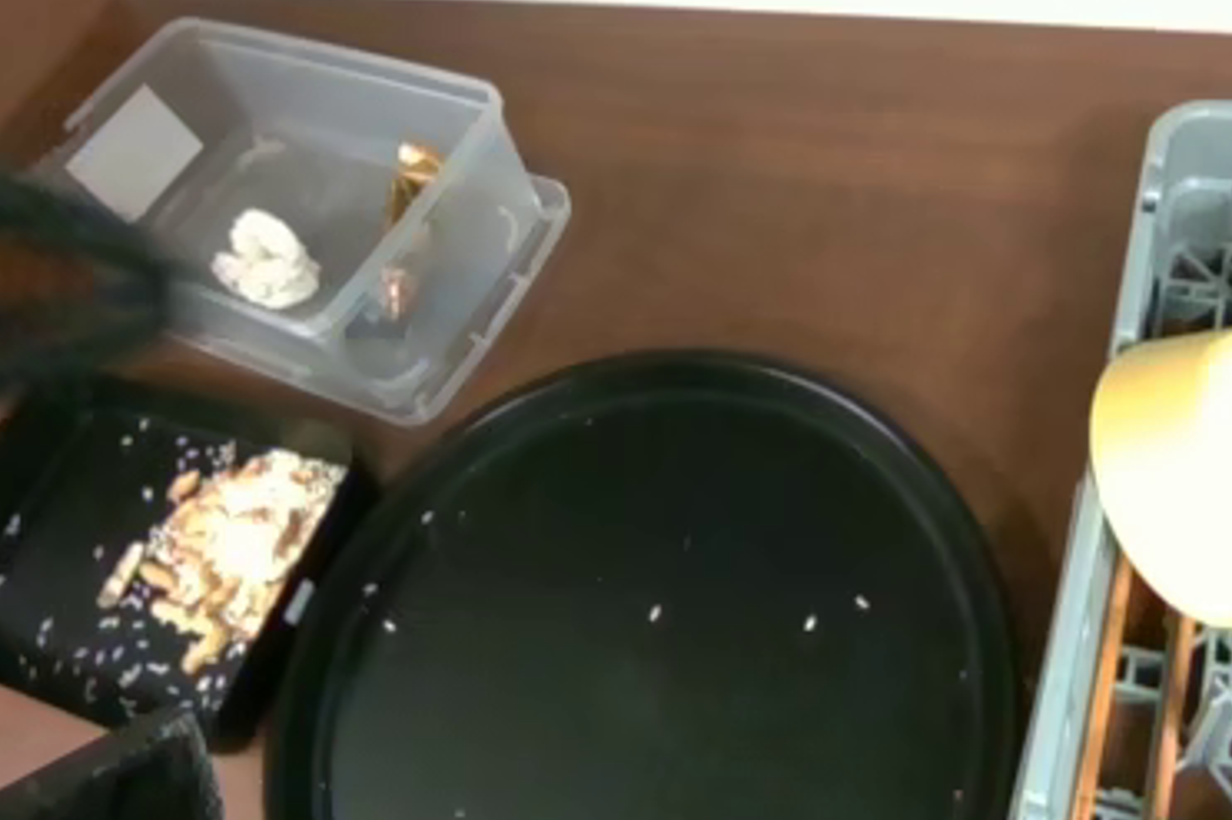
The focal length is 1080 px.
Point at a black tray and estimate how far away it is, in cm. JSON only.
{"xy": [1, 562], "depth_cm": 66.2}
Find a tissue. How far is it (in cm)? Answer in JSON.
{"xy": [264, 260], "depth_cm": 69.4}
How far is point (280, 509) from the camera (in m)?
0.63
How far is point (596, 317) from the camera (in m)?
0.66
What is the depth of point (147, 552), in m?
0.64
